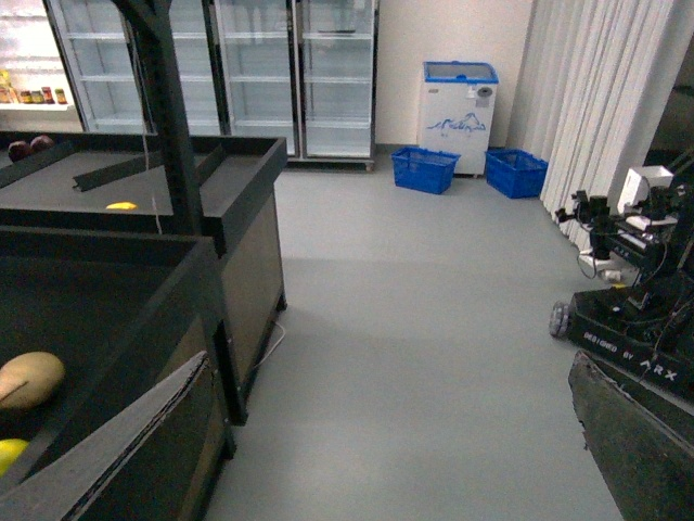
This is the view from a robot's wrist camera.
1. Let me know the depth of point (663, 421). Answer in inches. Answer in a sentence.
It's 2.9 inches away.
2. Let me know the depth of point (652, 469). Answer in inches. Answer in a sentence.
It's 3.0 inches away.
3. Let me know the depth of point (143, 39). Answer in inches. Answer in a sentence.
It's 31.4 inches away.
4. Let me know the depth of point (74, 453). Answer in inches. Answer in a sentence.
It's 2.7 inches away.
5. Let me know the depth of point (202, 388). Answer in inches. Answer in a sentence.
It's 3.7 inches away.
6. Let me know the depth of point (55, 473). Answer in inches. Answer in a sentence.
It's 2.5 inches away.
